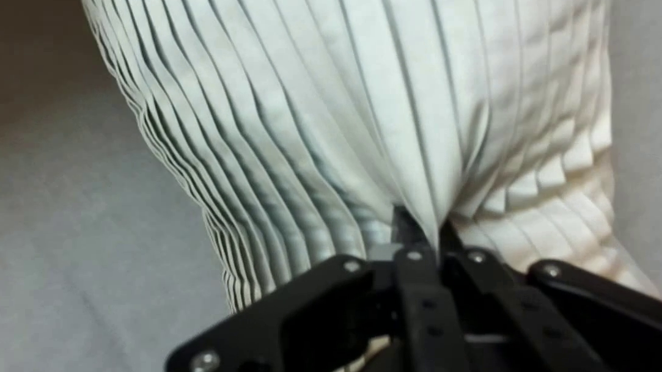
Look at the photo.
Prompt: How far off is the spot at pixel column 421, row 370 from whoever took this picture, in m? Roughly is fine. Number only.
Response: 0.07

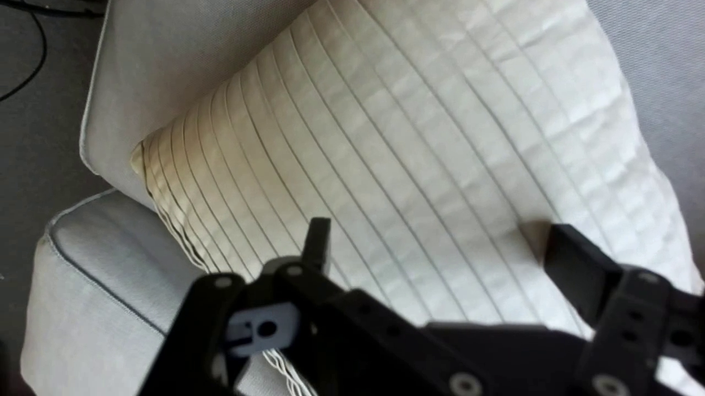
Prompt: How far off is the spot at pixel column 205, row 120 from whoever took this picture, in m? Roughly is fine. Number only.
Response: 0.22

